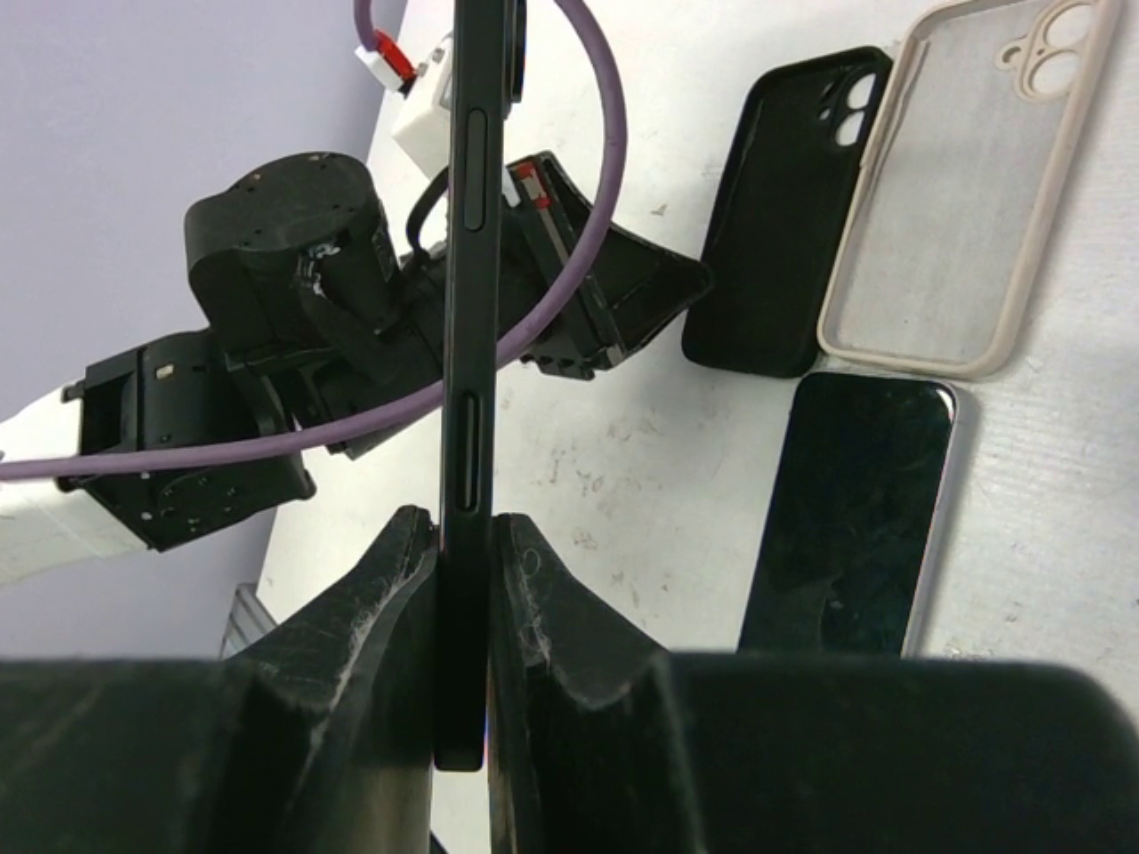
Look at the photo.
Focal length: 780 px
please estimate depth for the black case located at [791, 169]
Approximately 36.9 cm.
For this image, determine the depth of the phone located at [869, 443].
I'd estimate 31.0 cm.
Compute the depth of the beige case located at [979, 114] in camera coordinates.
It's roughly 30.3 cm from the lens.
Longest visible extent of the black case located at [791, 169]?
That's around 15.5 cm.
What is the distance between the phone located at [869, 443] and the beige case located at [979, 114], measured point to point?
The distance is about 13.7 cm.
